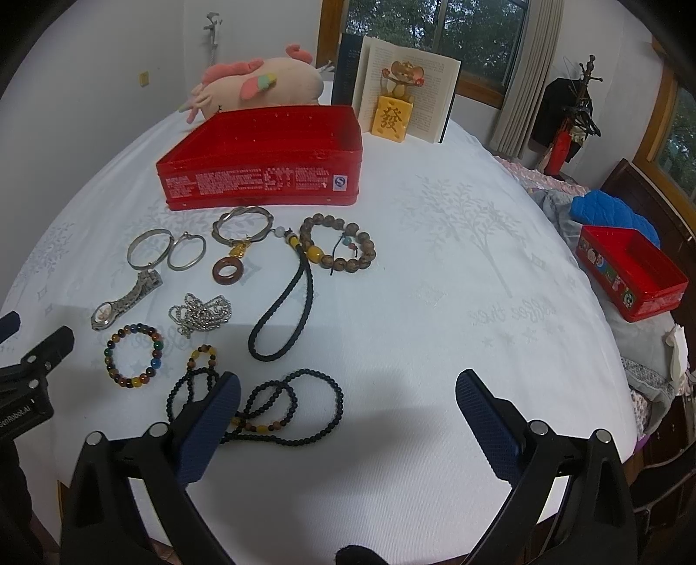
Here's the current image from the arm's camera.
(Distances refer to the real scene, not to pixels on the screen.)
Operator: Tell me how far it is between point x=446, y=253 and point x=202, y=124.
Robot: around 16.4in
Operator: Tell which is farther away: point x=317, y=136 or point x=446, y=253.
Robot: point x=317, y=136
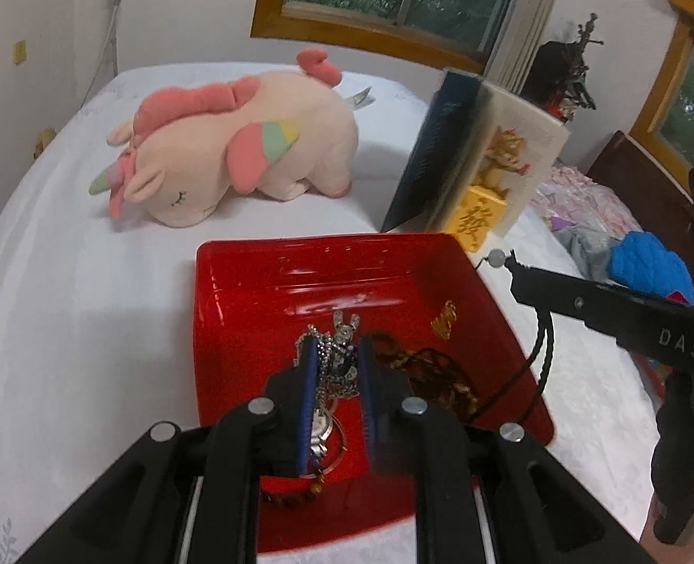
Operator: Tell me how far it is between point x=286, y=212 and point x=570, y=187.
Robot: around 81.7in
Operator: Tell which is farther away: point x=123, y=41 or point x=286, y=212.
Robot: point x=123, y=41
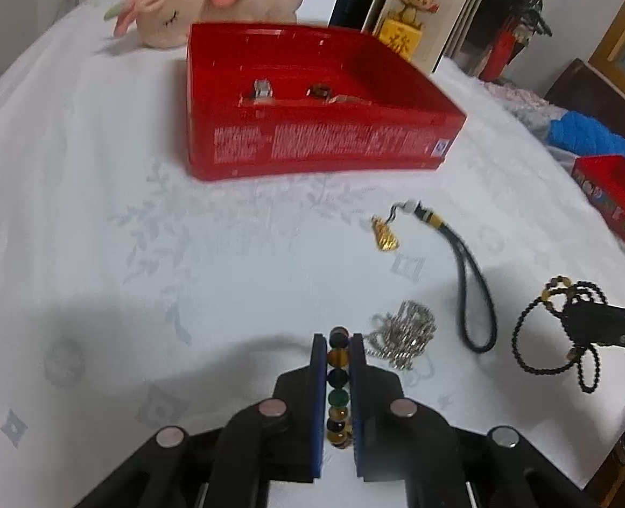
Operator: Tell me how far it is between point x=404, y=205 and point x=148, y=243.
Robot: around 8.1in
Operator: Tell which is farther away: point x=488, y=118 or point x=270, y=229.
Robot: point x=488, y=118
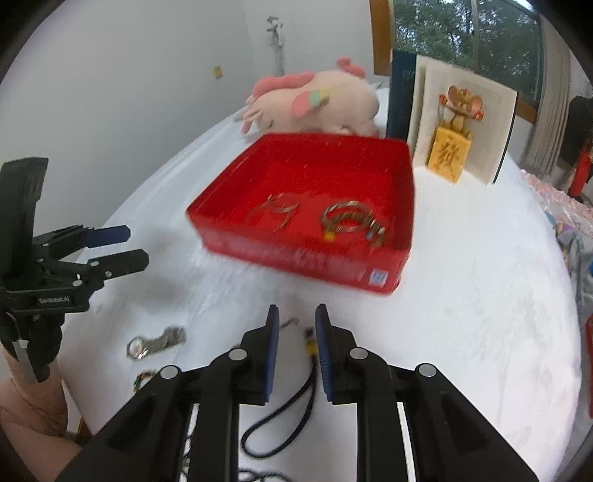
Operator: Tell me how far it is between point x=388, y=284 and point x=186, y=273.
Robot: around 9.7in
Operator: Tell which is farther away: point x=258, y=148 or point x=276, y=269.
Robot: point x=258, y=148
